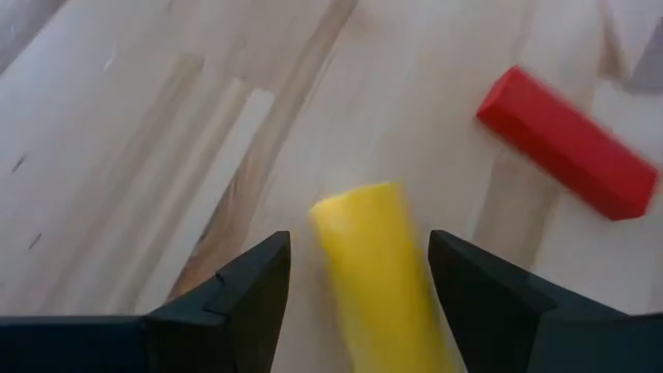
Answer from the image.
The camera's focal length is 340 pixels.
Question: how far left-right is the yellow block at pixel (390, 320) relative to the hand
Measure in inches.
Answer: right: 0.3

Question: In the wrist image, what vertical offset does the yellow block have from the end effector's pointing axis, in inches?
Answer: down: 0.6

